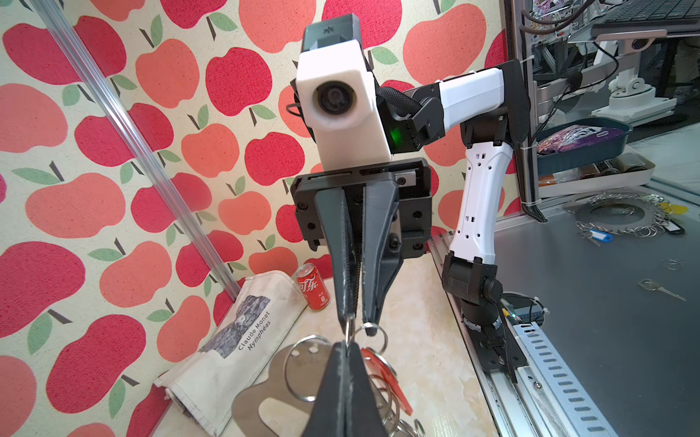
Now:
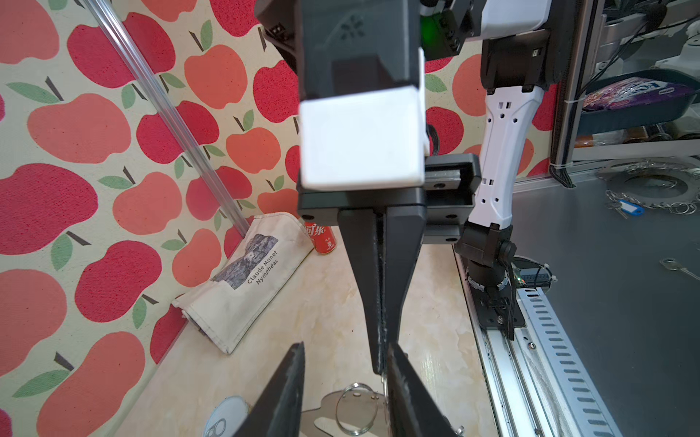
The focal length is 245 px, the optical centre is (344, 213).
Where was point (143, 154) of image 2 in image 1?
[136, 225]
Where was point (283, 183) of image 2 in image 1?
[274, 242]
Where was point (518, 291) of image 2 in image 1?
[515, 327]
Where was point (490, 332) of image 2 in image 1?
[494, 376]
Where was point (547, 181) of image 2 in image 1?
[523, 218]
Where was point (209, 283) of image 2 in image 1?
[197, 355]
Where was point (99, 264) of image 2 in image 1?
[78, 344]
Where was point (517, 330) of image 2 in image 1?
[521, 369]
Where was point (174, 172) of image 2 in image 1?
[165, 240]
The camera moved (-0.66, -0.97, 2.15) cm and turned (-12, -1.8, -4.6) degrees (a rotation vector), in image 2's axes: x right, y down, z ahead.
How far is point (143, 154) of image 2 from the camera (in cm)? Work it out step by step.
Same point in image 1: (136, 225)
Lens distortion: small
Without the rotation = (136, 225) rotated by (12, 1.8, 4.6) degrees = (147, 157)
Parallax in x = 147 − 143 = 4 px, too small to triangulate
Depth by eye ≈ 67.7 cm
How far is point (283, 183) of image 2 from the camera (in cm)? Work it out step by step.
Same point in image 1: (274, 242)
Lens distortion: small
Without the rotation = (274, 242) rotated by (12, 1.8, 4.6) degrees = (282, 185)
Parallax in y = 185 − 183 = 2 px, too small to triangulate
Depth by eye ≈ 82.9 cm
